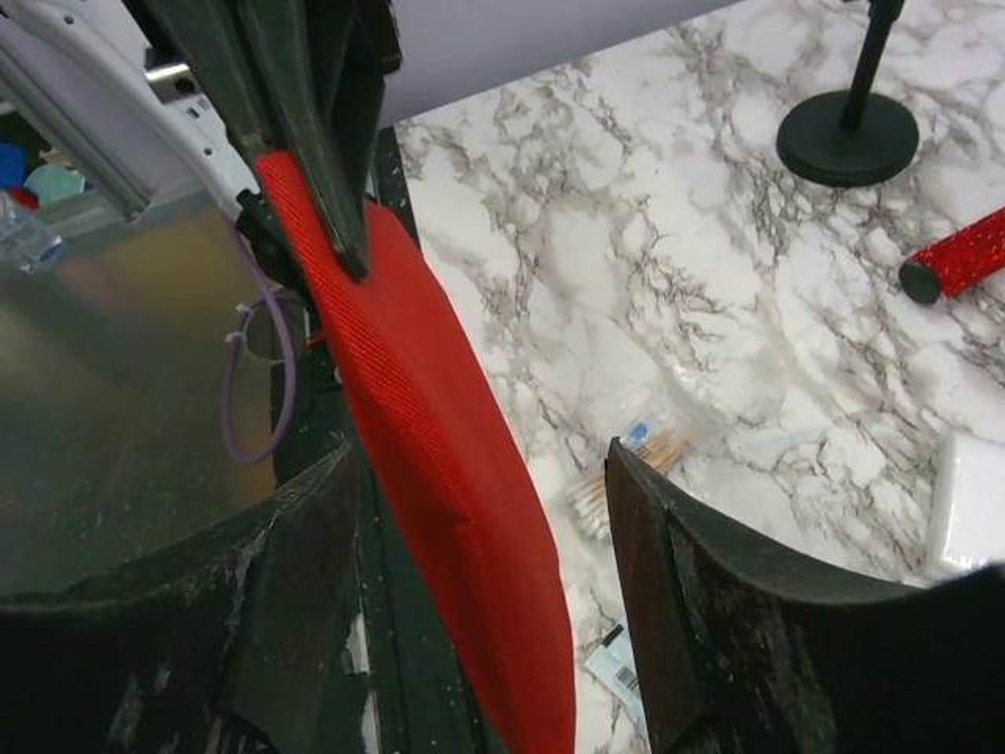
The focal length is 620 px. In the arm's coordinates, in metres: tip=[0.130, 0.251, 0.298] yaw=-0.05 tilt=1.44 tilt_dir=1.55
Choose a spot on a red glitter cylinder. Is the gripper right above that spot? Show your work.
Red glitter cylinder: pixel (950, 266)
Where the gripper would land: (510, 513)
Offset right in the picture ≈ 0.279 m
Offset up in the picture ≈ 0.234 m
Picture right, in the arm's axes = (cos(yaw), sin(yaw)) = (cos(-0.05), sin(-0.05)) = (0.999, -0.050)
Picture up, in the arm's axes = (-sin(yaw), cos(yaw)) = (0.050, 0.999)
Move = offset right · picture right + offset up · picture up = 0.279 · (0.999, -0.050) + 0.234 · (0.050, 0.999) = (0.290, 0.220) m
Target = tip + move = (0.130, 0.251) + (0.290, 0.220) = (0.420, 0.471) m
Length of the move = √(0.290² + 0.220²) = 0.364 m
Lined up (within 0.02 m)? 0.364 ≥ 0.02, so no
